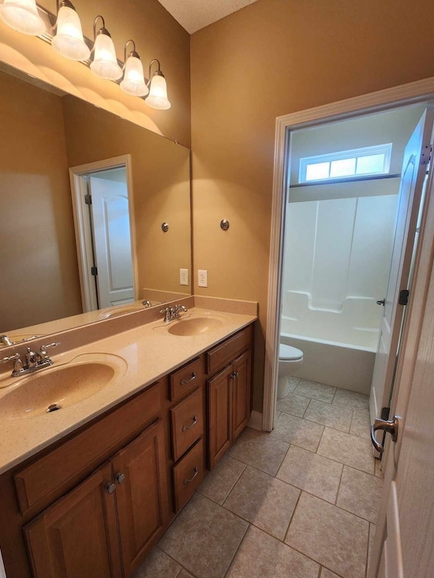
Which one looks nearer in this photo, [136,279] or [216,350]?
[216,350]

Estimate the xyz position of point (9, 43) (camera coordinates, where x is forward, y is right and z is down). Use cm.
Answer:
(101, -78, -91)

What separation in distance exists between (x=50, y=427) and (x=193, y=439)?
2.68 feet

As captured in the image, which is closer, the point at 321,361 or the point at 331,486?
the point at 331,486

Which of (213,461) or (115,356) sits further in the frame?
(213,461)

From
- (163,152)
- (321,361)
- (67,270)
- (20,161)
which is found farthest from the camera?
(321,361)

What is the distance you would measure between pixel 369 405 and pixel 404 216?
146 centimetres

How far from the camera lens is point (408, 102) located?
4.55 ft

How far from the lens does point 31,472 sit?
654 millimetres

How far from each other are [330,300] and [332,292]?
0.11m

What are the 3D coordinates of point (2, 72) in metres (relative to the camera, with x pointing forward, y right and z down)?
(1.02, -0.81, -0.81)

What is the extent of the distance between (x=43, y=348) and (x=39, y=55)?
3.97ft

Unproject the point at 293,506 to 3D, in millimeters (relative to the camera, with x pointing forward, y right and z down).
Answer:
(1396, 410, 1172)

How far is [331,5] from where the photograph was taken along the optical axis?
1.47m

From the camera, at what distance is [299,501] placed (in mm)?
1422

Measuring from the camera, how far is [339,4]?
1.45m

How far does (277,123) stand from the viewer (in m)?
1.67

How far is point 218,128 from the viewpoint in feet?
6.17

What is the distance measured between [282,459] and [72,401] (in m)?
1.38

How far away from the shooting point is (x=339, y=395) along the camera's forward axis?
2438 mm

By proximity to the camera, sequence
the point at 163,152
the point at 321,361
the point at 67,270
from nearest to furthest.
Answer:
the point at 67,270 < the point at 163,152 < the point at 321,361

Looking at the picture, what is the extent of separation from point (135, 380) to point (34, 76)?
1.28 metres

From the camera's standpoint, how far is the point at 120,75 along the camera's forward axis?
4.41 feet
